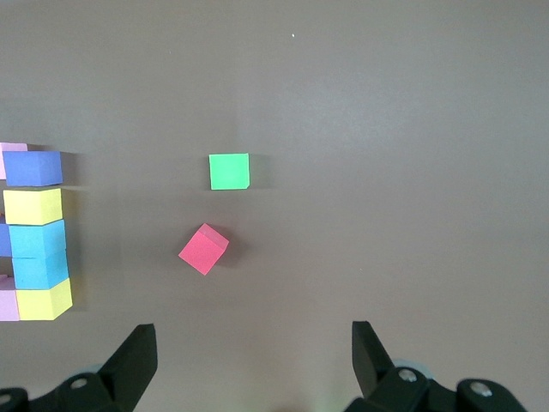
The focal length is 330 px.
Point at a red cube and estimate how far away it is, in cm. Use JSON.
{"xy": [207, 245], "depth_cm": 58.4}
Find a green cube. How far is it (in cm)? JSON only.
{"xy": [229, 167], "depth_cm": 56.3}
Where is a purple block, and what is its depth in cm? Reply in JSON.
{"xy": [9, 298], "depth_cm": 59.6}
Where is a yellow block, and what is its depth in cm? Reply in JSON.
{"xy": [39, 305], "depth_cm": 60.0}
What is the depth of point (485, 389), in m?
0.095
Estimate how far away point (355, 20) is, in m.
0.575
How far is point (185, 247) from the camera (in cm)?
58.6
